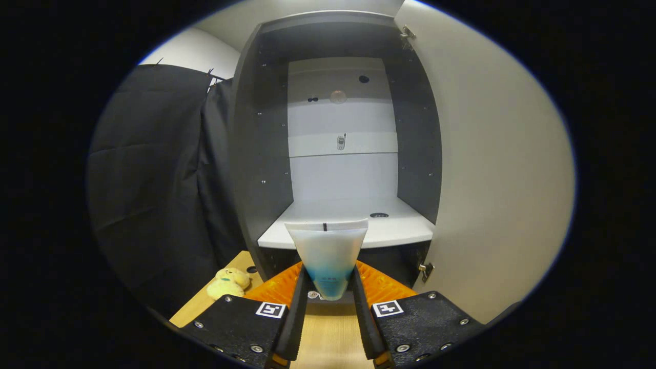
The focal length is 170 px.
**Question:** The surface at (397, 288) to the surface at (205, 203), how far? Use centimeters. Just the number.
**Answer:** 98.0

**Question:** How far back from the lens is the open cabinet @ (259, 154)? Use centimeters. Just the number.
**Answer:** 30.9

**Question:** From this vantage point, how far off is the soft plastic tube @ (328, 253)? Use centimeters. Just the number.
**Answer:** 10.4

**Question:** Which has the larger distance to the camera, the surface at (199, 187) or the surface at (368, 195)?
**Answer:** surface at (199, 187)

